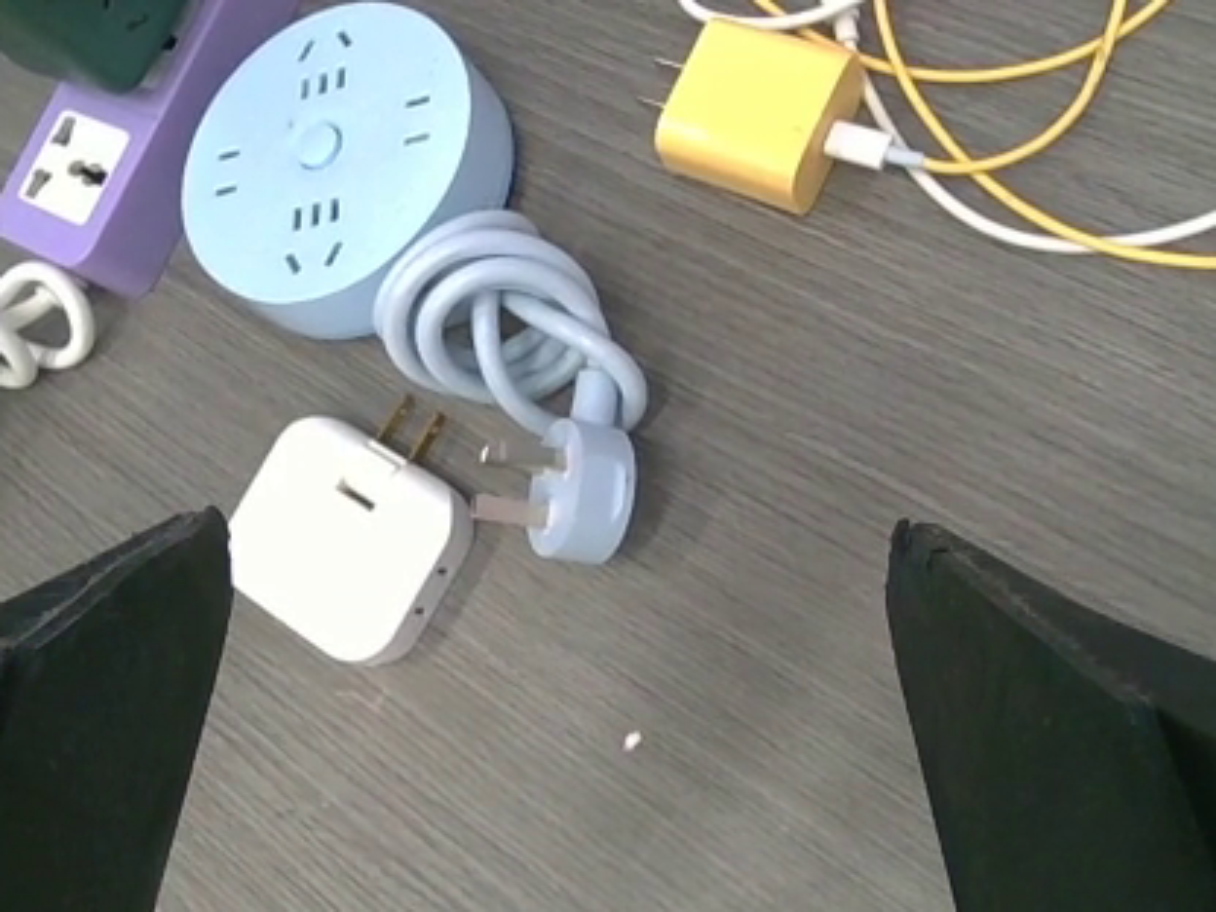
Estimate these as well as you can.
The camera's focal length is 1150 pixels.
After spinning the image a half circle, would the purple power strip lie left or right of centre?
Answer: right
Scanning this photo from bottom to top, which do you reach first, the dark green adapter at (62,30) or the purple power strip?
Answer: the purple power strip
If a loop walks image rows from top to bottom, which of the purple power strip or the dark green adapter does it hit first?
Answer: the dark green adapter
Facing the camera, which way do I nudge the yellow plug so it gets nearer the purple power strip, my right or left?
Answer: right
Of the two ends of the x-interval covering the dark green adapter and the yellow plug, which, right or left, is set by the yellow plug?
Answer: right
